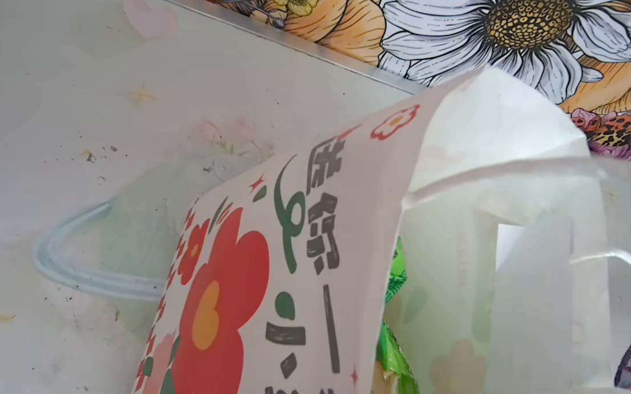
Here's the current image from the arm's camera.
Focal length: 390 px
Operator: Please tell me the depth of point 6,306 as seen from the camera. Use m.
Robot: 0.307
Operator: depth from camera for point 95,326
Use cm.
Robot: 31.7
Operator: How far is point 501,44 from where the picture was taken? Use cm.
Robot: 50.8
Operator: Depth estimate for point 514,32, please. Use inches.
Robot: 19.3
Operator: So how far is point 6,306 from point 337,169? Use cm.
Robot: 30.8
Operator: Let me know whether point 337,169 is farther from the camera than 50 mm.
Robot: yes
